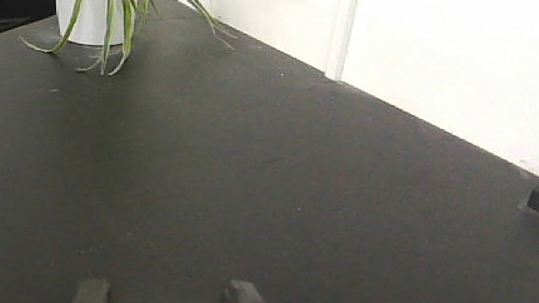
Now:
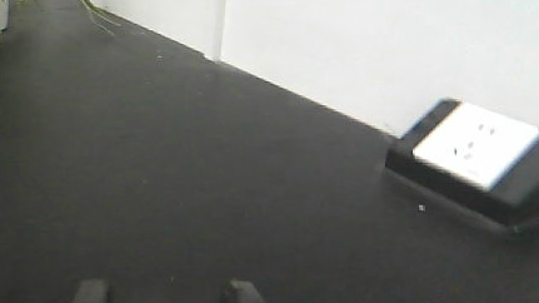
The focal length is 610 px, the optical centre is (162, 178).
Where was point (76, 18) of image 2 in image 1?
[194, 28]
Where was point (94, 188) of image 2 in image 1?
[253, 212]
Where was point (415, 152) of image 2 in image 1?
out of view
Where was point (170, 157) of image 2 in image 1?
[316, 183]
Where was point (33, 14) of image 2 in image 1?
[152, 23]
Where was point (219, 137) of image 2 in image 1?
[358, 164]
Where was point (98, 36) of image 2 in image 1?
[219, 50]
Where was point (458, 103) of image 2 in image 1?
out of view
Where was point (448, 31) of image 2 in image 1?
out of view
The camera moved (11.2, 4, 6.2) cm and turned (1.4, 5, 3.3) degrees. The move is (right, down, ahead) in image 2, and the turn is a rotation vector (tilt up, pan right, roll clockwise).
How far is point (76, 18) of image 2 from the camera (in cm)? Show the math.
In image 1: (194, 28)
Lens distortion: small
With the camera's turn undone = (194, 28) rotated by (-1.4, -5, -3.3) degrees = (133, 44)
Disparity in x = 133 - 76 = 57 px
Pixels from centre = 133 - 162 = -29 px
Depth = (focal length * move right - pixels from centre * move ahead) / disparity = (610 * 11.2 - (-29) * 6.2) / 57 = (6832 - (-179.8)) / 57 = 7011.8 / 57 = 123.0 cm
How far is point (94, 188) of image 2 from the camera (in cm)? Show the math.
In image 1: (253, 212)
Lens distortion: small
With the camera's turn undone = (253, 212) rotated by (-1.4, -5, -3.3) degrees = (201, 223)
Disparity in x = 201 - 94 = 107 px
Pixels from centre = 201 - 162 = 39 px
Depth = (focal length * move right - pixels from centre * move ahead) / disparity = (610 * 11.2 - 39 * 6.2) / 107 = (6832 - 241.8) / 107 = 6590.2 / 107 = 61.6 cm
